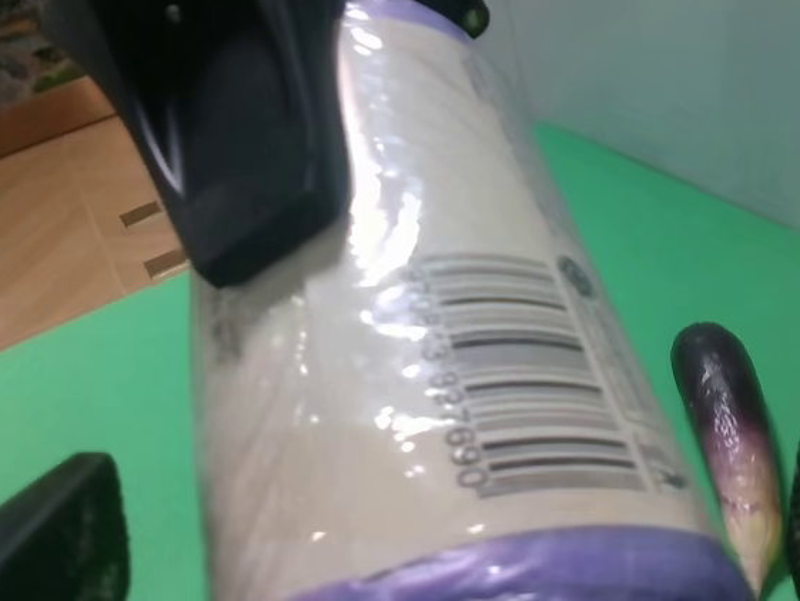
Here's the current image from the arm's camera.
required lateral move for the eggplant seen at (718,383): right
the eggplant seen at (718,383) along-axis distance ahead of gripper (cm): 30.7
